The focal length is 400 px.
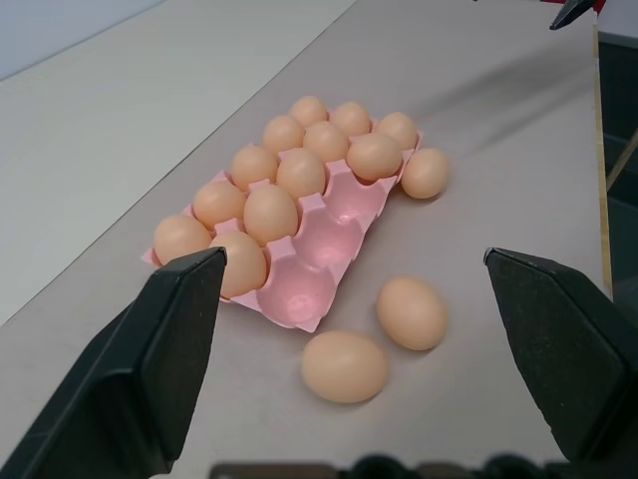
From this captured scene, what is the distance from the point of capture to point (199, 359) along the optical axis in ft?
0.27

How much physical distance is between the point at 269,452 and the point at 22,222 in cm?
29.7

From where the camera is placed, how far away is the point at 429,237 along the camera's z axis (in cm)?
29.9

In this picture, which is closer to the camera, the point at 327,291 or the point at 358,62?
the point at 327,291

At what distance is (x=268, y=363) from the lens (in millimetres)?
235

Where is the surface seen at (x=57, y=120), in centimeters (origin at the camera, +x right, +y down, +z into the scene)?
(-31.0, -14.4, 46.0)

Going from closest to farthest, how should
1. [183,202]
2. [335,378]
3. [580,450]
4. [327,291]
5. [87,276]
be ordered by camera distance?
[580,450] < [335,378] < [327,291] < [87,276] < [183,202]

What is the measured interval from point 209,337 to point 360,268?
0.20 meters

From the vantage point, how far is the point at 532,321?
0.274 feet

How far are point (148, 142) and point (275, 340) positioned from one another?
281mm

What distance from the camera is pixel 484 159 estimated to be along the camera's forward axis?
358mm

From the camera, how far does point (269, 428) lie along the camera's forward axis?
0.21 meters

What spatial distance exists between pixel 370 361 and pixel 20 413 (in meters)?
0.20

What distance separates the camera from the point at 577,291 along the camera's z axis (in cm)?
7.3

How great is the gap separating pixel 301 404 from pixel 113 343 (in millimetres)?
172

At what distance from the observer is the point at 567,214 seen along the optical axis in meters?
0.30

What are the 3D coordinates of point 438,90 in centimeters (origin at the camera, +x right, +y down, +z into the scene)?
(13.7, -17.5, 45.1)

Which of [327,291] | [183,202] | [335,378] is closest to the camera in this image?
[335,378]

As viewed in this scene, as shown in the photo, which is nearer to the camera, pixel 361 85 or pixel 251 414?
pixel 251 414

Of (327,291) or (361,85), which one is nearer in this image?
(327,291)

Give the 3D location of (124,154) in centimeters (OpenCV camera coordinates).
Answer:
(-19.9, -9.0, 40.1)

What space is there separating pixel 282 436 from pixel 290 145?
0.23m

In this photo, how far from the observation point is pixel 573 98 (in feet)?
1.39
